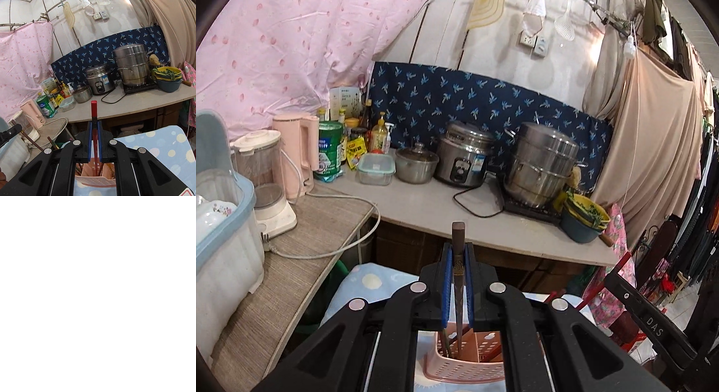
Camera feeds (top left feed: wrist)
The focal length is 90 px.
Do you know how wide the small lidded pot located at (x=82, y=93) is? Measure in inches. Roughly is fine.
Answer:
7 in
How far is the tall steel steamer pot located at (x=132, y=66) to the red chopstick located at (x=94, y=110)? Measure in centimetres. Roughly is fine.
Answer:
61 cm
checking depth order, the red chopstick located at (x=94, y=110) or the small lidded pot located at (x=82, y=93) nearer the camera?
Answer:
the red chopstick
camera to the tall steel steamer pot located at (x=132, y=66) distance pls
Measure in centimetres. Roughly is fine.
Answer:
60 cm
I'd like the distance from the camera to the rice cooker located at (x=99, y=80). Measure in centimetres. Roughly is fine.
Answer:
80 cm
